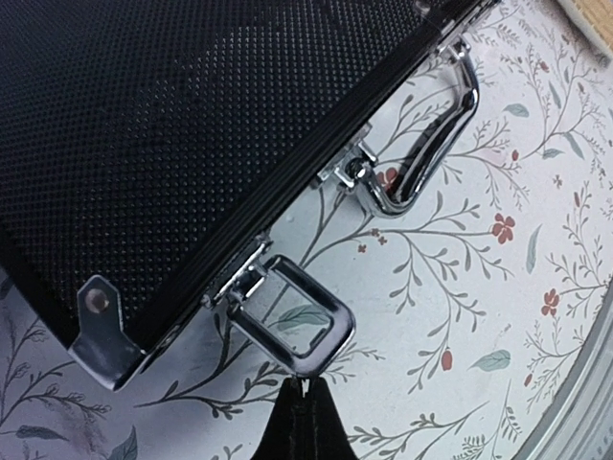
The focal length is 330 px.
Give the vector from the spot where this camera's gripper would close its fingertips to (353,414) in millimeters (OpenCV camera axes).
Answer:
(23, 34, 37)

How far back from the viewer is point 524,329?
0.153m

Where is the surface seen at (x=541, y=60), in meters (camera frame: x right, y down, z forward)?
(0.191, -0.132, 0.191)

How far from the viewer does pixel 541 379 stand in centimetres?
15.2

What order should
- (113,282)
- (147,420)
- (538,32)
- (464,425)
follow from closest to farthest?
1. (113,282)
2. (147,420)
3. (464,425)
4. (538,32)

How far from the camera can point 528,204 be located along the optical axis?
16.4 cm

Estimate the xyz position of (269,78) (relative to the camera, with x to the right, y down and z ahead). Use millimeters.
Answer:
(-9, -38, 78)

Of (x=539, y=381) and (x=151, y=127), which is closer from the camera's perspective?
(x=151, y=127)

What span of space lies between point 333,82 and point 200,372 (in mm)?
119

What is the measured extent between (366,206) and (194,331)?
0.299 ft

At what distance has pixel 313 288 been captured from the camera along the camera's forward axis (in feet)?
0.299

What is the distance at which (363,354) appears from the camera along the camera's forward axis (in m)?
0.136

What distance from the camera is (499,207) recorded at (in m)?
0.159

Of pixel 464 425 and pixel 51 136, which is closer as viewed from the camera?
pixel 51 136

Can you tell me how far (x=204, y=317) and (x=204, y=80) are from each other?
0.092m

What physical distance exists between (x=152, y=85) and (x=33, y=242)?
0.051 m

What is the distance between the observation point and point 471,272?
151 mm

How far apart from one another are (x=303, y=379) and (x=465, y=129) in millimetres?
153

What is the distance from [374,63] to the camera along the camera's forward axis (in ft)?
0.277

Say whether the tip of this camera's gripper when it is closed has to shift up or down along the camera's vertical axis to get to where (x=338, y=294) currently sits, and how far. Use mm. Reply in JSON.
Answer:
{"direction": "up", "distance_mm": 22}

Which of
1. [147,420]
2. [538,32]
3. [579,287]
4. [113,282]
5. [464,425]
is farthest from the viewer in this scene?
[538,32]

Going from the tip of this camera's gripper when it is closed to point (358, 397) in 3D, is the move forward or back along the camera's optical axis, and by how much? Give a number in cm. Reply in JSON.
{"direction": "forward", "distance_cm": 3.9}

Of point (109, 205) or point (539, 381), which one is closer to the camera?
point (109, 205)

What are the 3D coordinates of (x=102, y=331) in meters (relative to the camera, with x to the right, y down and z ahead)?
(-0.045, 0.024, 0.062)

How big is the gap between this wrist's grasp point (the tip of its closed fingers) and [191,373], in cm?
5.6

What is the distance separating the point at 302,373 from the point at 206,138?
6.7 cm

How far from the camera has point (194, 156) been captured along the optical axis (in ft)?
0.237
